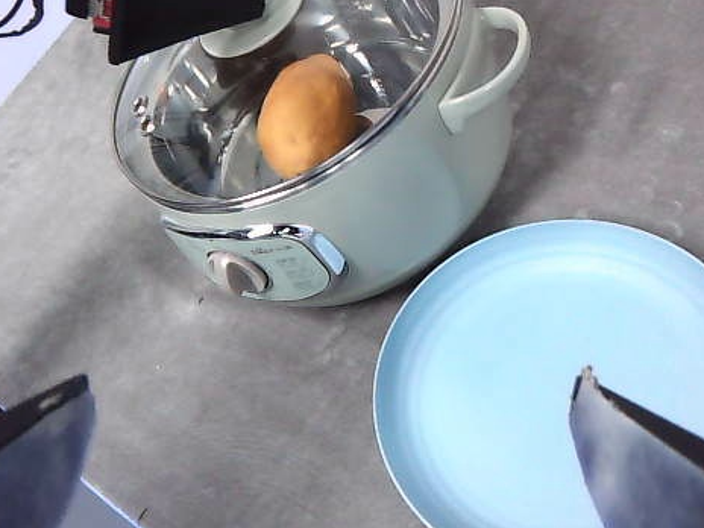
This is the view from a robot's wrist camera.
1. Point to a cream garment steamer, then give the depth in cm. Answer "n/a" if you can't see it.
n/a
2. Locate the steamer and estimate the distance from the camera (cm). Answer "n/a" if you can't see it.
(339, 235), 38.8 centimeters
